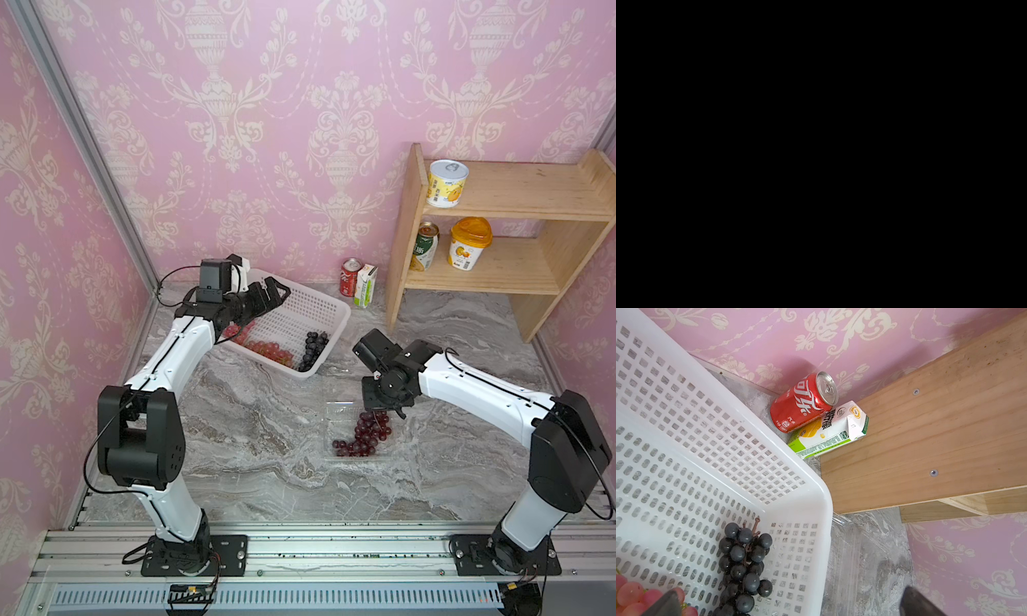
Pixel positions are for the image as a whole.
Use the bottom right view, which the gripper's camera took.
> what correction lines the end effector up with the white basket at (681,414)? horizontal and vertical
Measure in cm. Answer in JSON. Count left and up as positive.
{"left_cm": 12.1, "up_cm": 2.9}
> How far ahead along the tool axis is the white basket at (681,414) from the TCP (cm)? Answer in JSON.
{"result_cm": 18.5}
